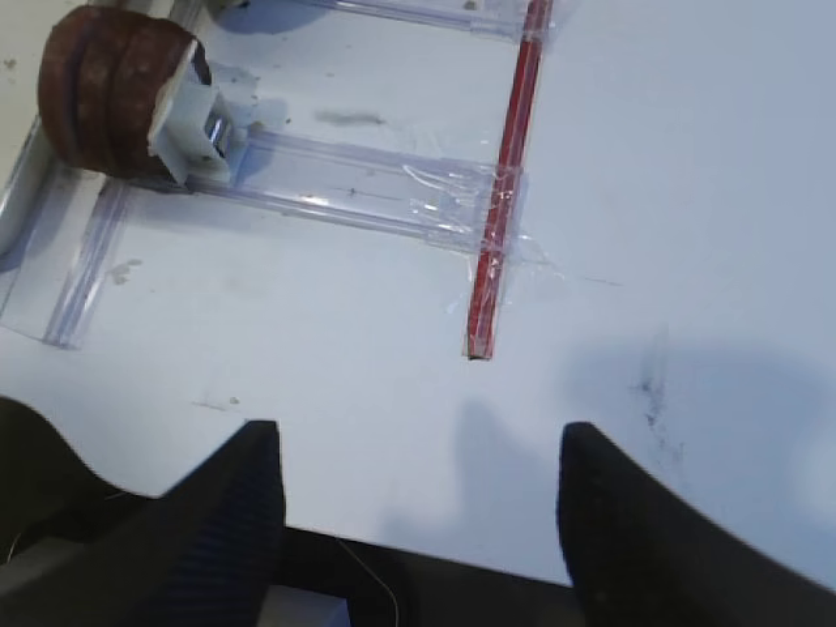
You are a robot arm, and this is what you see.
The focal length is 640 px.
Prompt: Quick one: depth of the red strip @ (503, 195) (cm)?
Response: approx. 28.0 centimetres

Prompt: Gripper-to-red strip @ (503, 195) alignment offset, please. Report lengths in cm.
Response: right: 3.7 centimetres / up: 1.2 centimetres

